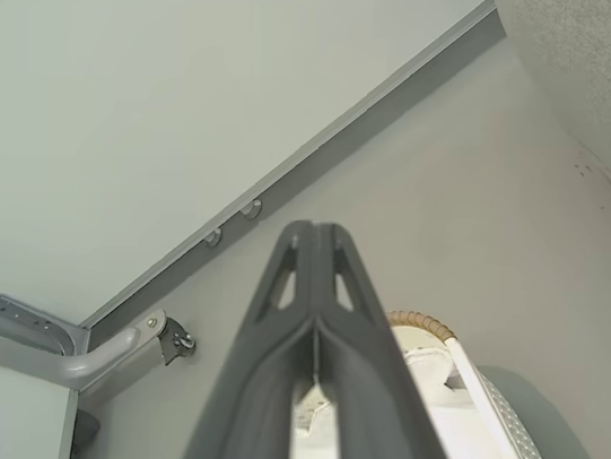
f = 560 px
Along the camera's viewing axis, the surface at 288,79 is 28 in out.
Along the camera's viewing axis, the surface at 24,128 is 28 in out.
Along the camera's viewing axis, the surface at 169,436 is 32 in out.
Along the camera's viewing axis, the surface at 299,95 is 29 in out.
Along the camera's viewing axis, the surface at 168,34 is 26 in out.
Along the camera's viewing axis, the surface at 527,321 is 21 in out.
